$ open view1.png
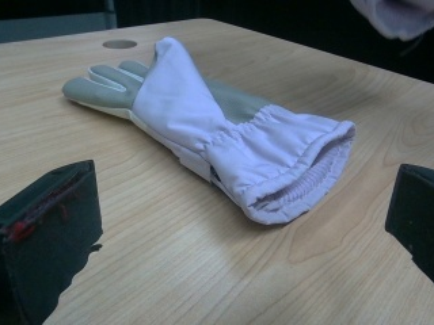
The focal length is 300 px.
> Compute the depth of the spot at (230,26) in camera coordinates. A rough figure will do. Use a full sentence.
Along the camera's viewing axis, the spot at (230,26) is 580mm out.
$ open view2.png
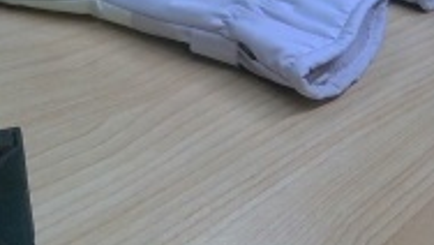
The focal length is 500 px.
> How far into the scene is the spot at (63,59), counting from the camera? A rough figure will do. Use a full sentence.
The z-distance from the camera to the spot at (63,59) is 264mm.
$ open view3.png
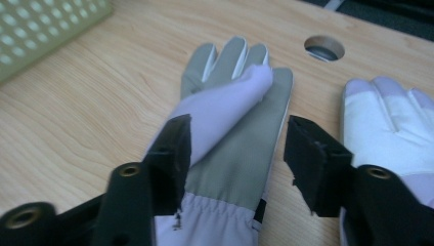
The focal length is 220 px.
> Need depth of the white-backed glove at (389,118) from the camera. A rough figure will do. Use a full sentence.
In camera coordinates, the white-backed glove at (389,118) has a depth of 181mm.
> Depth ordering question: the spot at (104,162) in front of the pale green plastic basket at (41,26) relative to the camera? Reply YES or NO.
YES
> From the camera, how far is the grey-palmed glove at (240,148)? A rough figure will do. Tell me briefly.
The grey-palmed glove at (240,148) is at a depth of 180mm.
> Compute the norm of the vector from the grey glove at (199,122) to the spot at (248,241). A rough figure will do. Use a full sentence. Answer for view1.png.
The direct distance between the grey glove at (199,122) and the spot at (248,241) works out to 81mm.
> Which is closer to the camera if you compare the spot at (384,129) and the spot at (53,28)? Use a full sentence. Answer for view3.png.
Weighing the spot at (384,129) against the spot at (53,28) for camera distance, the nearer is the spot at (384,129).
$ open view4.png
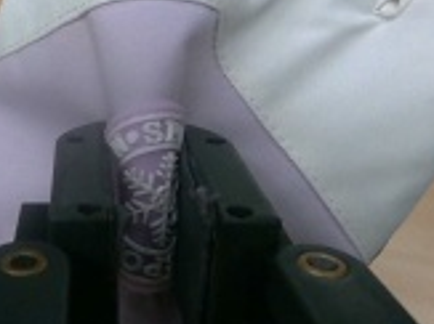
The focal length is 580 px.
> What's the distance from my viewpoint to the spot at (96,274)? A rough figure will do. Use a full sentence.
The distance between the lens and the spot at (96,274) is 75mm.
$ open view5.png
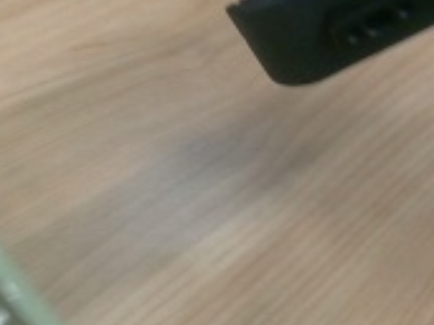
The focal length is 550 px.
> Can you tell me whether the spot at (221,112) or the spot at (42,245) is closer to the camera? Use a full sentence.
In the comparison between the spot at (221,112) and the spot at (42,245), the closer to the camera is the spot at (42,245).
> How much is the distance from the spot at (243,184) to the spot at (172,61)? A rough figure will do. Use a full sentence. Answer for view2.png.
The 3D distance between the spot at (243,184) and the spot at (172,61) comes to 101mm.
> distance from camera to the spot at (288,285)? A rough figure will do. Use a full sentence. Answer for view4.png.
The range from the camera to the spot at (288,285) is 72mm.
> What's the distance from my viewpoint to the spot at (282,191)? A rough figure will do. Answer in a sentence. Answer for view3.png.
The distance from the camera to the spot at (282,191) comes out to 187mm.
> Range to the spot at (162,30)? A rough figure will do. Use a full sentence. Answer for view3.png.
From where the picture was taken, the spot at (162,30) is about 304mm away.
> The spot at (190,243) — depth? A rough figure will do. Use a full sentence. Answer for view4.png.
The distance between the lens and the spot at (190,243) is 87mm.
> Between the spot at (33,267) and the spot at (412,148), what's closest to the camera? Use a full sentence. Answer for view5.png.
Weighing the spot at (33,267) against the spot at (412,148) for camera distance, the nearer is the spot at (33,267).
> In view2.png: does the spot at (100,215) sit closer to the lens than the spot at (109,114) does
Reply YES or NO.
YES
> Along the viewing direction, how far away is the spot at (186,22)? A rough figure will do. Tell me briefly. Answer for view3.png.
The spot at (186,22) appears at a camera distance of 313mm.
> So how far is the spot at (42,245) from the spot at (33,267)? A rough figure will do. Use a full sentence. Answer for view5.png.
The direct distance between the spot at (42,245) and the spot at (33,267) works out to 11mm.
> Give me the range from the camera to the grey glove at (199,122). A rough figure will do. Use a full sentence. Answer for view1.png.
Looking through the camera, the grey glove at (199,122) is about 191mm away.
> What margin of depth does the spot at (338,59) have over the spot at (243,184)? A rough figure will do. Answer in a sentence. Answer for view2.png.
The distance from the camera to the spot at (338,59) minus the distance to the spot at (243,184) comes out to 47mm.
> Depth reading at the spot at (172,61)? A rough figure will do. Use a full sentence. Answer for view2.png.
Along the camera's viewing axis, the spot at (172,61) is 267mm out.
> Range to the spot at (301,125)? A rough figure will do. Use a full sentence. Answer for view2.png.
Relative to the camera, the spot at (301,125) sits at a depth of 223mm.
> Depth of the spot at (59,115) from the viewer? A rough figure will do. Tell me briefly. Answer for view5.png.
From the lens, the spot at (59,115) is about 259mm away.
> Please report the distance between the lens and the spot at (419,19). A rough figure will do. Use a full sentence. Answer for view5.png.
The estimated depth of the spot at (419,19) from the camera is 114mm.
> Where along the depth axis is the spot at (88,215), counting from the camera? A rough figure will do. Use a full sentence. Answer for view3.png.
The distance from the camera to the spot at (88,215) is 65mm.
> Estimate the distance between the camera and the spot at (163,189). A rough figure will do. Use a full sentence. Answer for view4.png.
As far as I can tell, the spot at (163,189) is 96mm from the camera.
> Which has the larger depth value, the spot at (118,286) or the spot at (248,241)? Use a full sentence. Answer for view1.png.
Depth comparison of the spot at (118,286) and the spot at (248,241): the farther is the spot at (248,241).
